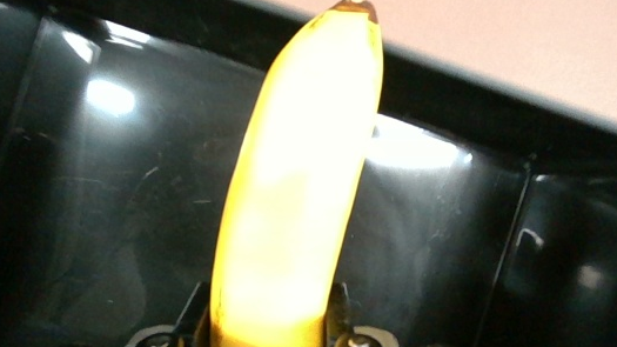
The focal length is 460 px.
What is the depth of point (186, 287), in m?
0.26
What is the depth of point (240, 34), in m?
0.21
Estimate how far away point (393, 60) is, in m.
0.18
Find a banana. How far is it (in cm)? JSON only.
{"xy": [290, 194], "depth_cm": 12.0}
